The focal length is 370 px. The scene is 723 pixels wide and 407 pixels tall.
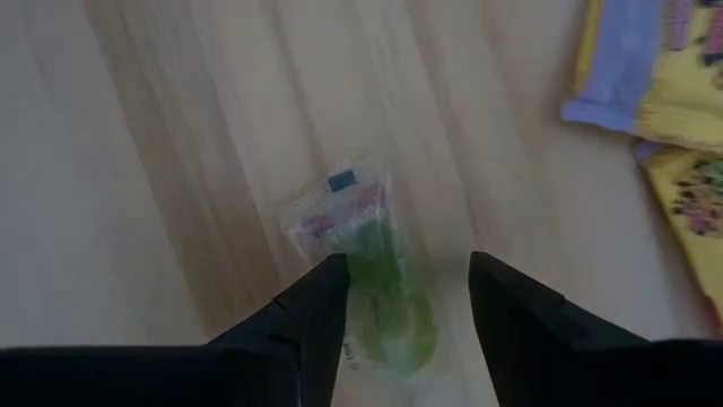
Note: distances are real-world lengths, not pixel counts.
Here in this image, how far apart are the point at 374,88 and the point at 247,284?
0.228 ft

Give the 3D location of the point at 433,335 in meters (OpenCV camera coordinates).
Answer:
(0.021, 0.040, 0.114)

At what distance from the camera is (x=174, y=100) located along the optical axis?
106mm

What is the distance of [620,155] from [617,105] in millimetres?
17

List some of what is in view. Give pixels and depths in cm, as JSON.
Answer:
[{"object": "pale green packet", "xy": [362, 260], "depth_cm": 11.2}]

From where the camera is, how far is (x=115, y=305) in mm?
110

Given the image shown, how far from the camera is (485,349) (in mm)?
91

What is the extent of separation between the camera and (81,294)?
0.360 feet

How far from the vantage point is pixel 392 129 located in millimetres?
109

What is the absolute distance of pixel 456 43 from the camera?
0.353 feet

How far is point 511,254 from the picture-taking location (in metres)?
0.11

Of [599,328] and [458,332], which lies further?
[458,332]

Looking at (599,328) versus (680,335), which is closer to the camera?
(599,328)

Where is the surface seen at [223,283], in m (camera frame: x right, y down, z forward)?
(-0.043, 0.024, 0.111)

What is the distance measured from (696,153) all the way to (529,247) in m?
0.05

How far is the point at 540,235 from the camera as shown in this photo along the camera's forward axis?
0.11 m

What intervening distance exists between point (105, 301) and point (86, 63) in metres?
0.07
